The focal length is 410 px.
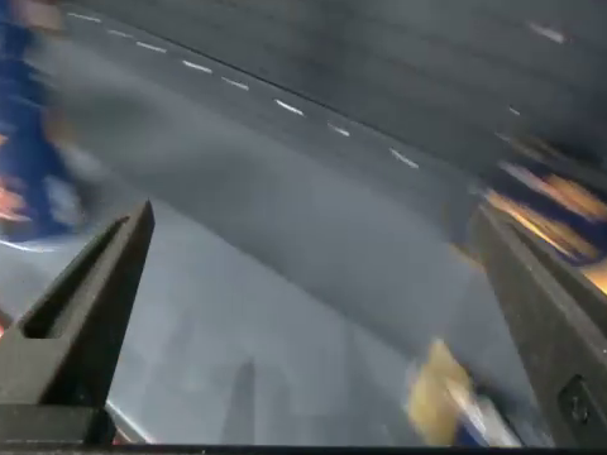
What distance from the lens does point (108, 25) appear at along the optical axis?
0.515 metres

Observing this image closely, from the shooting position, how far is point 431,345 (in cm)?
29.2

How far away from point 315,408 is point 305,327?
0.056m

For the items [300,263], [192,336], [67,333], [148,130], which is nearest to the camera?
[67,333]

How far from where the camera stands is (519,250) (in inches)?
4.09

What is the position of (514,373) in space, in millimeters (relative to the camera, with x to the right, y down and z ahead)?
(145, 101, 290)

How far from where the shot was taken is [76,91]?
0.447 m

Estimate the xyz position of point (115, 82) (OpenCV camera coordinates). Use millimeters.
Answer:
(-221, -170, 472)

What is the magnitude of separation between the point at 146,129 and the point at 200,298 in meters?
0.216

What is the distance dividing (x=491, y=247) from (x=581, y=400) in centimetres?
4.5

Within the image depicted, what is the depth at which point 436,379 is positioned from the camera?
0.274 metres

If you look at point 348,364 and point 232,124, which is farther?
point 232,124

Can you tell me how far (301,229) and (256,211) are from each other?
4.3 cm

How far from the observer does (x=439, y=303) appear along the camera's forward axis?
1.046 ft

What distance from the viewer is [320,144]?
0.408 meters

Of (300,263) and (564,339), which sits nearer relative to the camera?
(564,339)

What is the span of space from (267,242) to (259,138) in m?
0.136

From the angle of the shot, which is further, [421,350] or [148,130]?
[148,130]

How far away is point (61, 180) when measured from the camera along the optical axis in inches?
11.20

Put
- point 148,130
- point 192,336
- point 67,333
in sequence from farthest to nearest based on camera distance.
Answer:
point 148,130 > point 192,336 > point 67,333

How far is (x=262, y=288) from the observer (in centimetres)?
30.3

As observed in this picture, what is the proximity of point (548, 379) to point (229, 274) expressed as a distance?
0.794ft

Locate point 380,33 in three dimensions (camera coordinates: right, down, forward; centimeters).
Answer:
(6.5, -16.6, 35.4)
